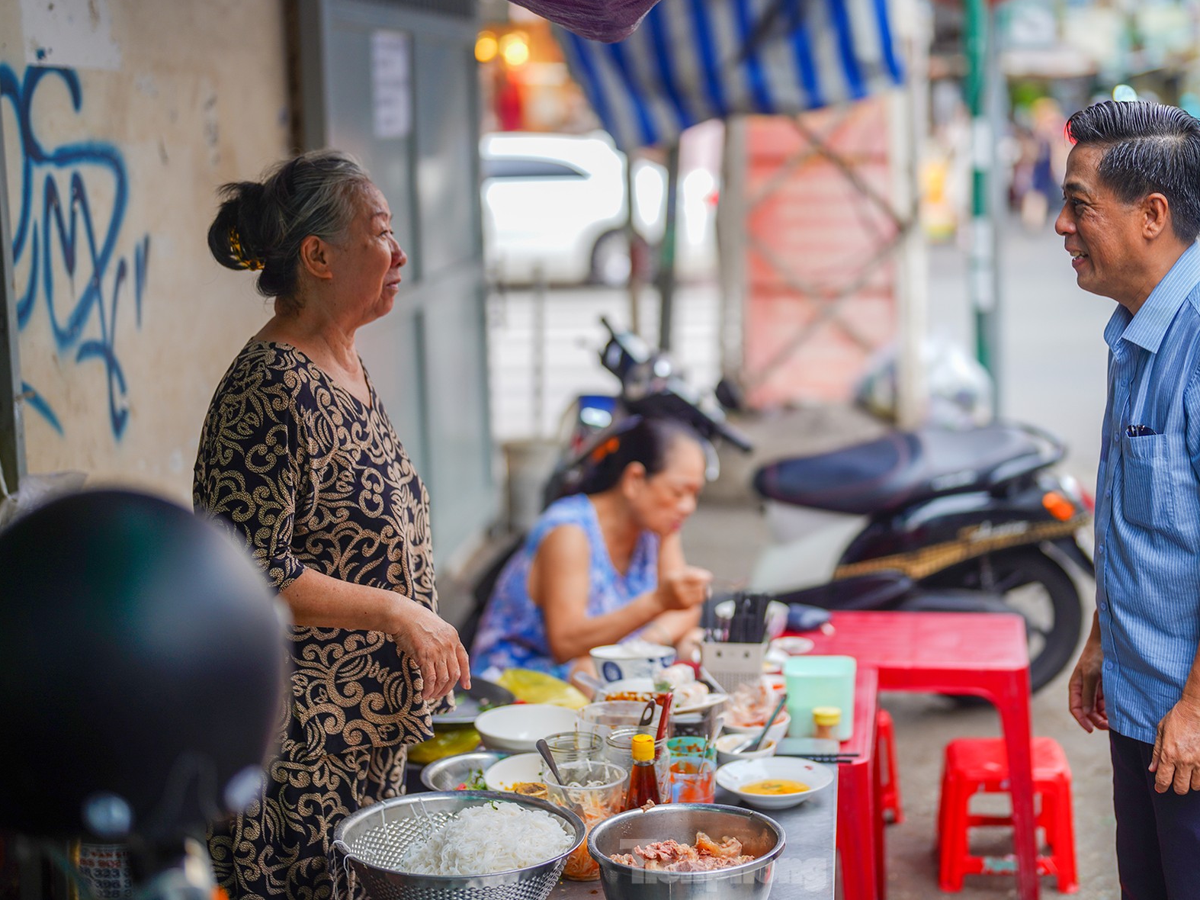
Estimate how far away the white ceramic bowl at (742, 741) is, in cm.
278.3
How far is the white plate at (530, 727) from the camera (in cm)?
284.6
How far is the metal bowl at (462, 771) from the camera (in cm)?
260.9
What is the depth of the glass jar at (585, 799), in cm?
233.8
